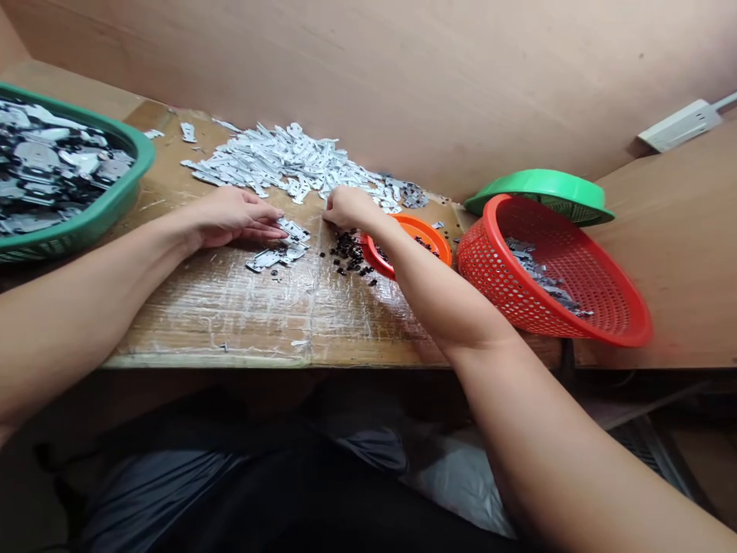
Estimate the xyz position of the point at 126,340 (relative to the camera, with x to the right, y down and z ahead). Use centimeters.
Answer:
(-25.0, 8.7, 23.5)

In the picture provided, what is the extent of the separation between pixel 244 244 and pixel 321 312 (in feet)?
0.56

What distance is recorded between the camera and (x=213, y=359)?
0.26 m

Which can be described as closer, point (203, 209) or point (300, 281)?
point (203, 209)

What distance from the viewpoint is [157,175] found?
1.134 ft

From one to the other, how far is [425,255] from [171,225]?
0.937 ft

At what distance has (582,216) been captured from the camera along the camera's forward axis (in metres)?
0.59

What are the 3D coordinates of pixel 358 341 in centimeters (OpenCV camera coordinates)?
(-1.5, 12.2, 34.5)

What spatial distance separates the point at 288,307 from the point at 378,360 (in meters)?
0.16

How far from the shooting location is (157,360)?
0.783 feet

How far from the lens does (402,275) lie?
0.34 meters

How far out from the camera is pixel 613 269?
1.979 ft

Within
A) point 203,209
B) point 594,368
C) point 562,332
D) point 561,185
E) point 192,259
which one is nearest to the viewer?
point 203,209

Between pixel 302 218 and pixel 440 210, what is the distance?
0.39 metres

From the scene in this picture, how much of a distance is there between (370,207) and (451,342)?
0.864 ft

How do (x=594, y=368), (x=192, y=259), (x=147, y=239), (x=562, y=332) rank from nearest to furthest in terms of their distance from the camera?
1. (x=147, y=239)
2. (x=192, y=259)
3. (x=562, y=332)
4. (x=594, y=368)

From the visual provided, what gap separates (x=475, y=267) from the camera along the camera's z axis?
18.19 inches

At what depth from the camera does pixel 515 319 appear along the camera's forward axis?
17.84 inches

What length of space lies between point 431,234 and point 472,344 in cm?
33.1

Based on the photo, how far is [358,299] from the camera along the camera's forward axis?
38.5 cm

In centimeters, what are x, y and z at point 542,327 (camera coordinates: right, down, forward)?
(29.2, 11.3, 43.3)

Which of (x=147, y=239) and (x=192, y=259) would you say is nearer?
(x=147, y=239)

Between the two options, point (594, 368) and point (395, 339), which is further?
point (594, 368)
